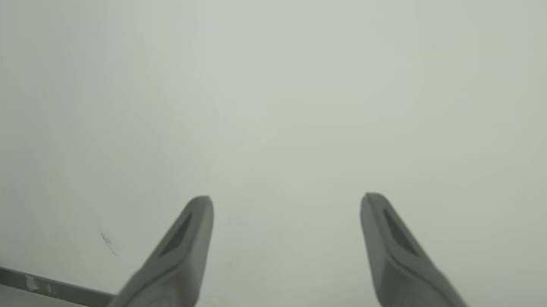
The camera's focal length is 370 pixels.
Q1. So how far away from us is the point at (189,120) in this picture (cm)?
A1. 66.1 cm, roughly.

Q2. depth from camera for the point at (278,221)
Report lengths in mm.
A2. 680 mm or so.

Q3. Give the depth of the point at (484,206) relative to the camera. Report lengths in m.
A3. The depth is 0.592 m.

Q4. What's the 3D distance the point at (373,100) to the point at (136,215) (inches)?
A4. I get 19.4 in.

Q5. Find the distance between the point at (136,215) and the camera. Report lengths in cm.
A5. Maybe 74.1 cm.

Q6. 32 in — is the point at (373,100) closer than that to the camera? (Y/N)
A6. Y

